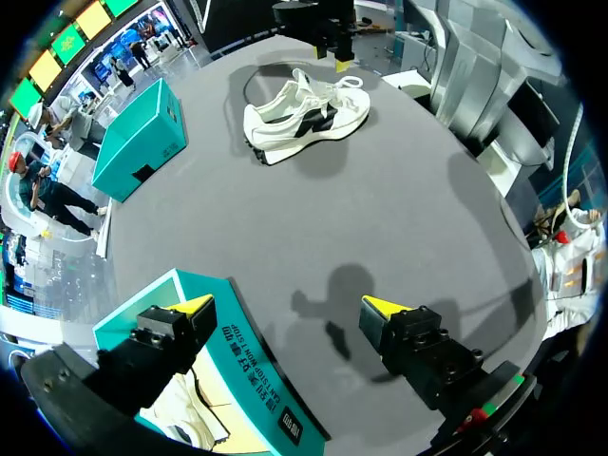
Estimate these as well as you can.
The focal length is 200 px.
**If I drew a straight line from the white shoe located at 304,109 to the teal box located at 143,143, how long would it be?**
413 mm

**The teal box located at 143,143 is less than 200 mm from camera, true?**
no

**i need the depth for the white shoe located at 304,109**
307 mm

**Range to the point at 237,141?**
438 mm

